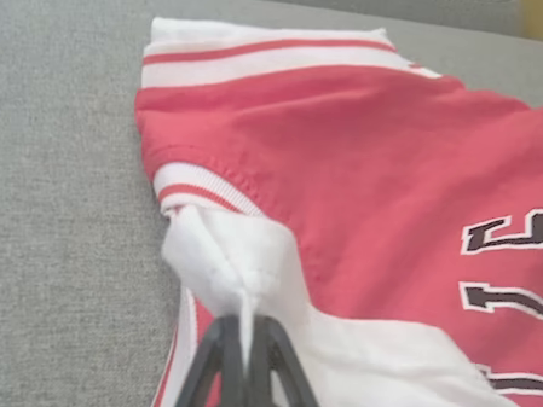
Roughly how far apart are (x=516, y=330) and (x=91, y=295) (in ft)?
0.487

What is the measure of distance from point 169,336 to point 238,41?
0.406 ft

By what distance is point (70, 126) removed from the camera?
0.239 meters

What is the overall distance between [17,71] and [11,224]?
9.2cm

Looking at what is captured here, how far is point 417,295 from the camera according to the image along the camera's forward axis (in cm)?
20.7

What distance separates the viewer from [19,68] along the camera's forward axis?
0.856ft

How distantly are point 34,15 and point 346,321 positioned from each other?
231 mm

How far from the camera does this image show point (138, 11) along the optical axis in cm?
32.9

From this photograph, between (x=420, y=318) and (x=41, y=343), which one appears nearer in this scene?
(x=41, y=343)

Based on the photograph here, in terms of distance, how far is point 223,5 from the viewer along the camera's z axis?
0.358m

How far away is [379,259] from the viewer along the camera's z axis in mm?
210

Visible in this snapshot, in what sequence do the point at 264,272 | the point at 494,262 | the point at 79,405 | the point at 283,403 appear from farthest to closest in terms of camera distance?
the point at 494,262 > the point at 79,405 > the point at 264,272 > the point at 283,403

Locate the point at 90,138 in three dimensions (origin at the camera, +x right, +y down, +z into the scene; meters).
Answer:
(-0.072, -0.026, 0.236)

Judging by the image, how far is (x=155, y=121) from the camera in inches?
8.64

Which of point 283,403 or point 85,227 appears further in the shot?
point 85,227

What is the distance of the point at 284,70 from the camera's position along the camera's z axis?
0.236 meters

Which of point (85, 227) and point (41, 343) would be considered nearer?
point (41, 343)

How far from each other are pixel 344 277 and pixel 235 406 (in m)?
0.129

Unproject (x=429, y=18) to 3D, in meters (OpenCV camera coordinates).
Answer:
(0.150, -0.173, 0.593)

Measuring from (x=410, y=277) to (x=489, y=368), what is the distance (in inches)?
1.61

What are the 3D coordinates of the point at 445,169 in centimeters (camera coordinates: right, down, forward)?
(7.2, -1.3, 25.1)

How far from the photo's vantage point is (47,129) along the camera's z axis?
0.767ft

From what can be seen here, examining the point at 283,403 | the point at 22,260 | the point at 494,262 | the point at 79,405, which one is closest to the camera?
the point at 283,403
